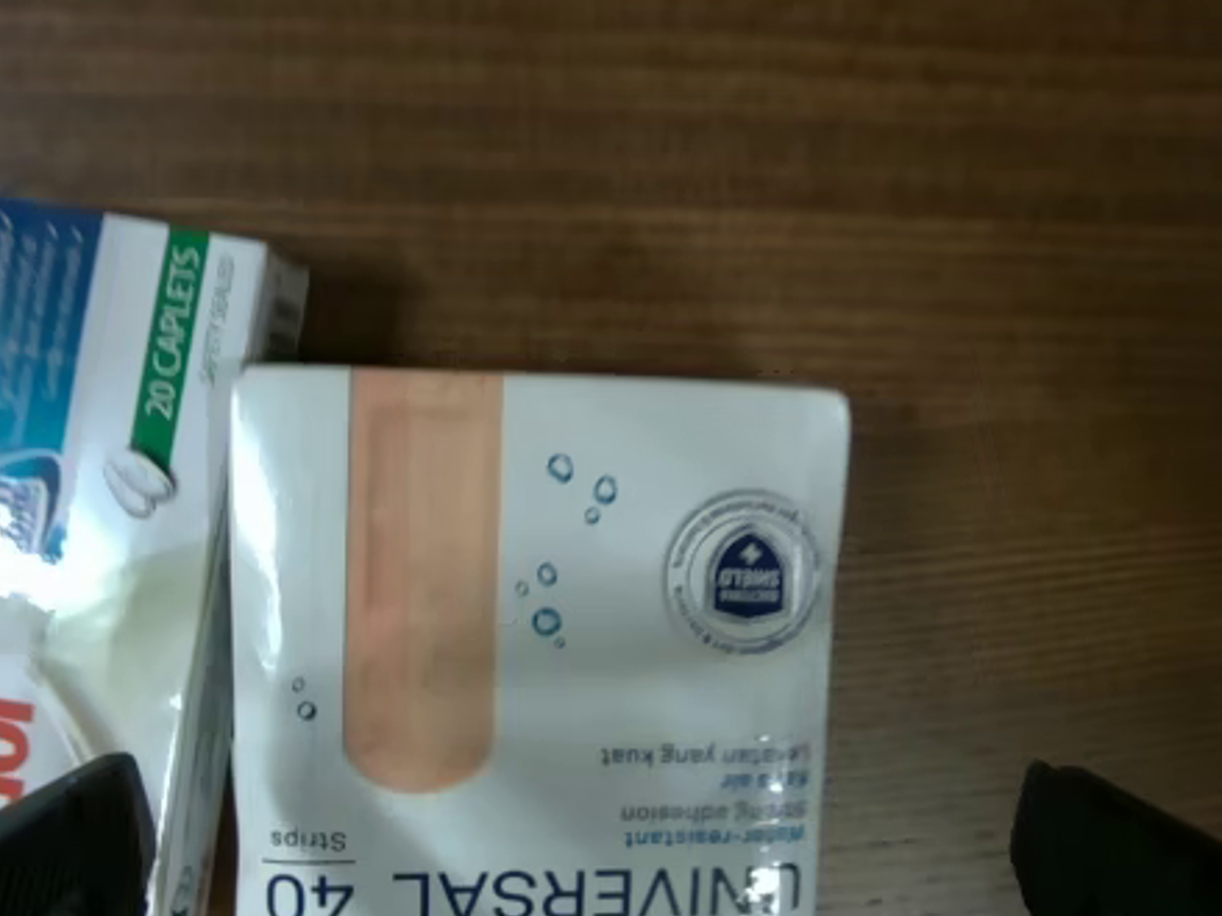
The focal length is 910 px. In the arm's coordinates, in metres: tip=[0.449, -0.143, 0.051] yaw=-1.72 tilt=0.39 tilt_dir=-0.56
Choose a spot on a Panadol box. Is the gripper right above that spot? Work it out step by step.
Panadol box: pixel (62, 324)
Going straight down, the gripper lands at: (576, 727)
Offset right in the picture ≈ -0.065 m
Offset up in the picture ≈ 0.052 m
Picture right, in the arm's axes = (cos(yaw), sin(yaw)) = (cos(-1.72), sin(-1.72)) = (-0.149, -0.989)
Picture up, in the arm's axes = (-sin(yaw), cos(yaw)) = (0.989, -0.149)
Move = offset right × picture right + offset up × picture up = -0.065 × (-0.149, -0.989) + 0.052 × (0.989, -0.149) = (0.061, 0.057) m
Target = tip + move = (0.449, -0.143) + (0.061, 0.057) = (0.510, -0.086) m
Distance to move = √(0.061² + 0.057²) = 0.083 m
Lined up (within 0.02 m)? 0.083 ≥ 0.02, so no
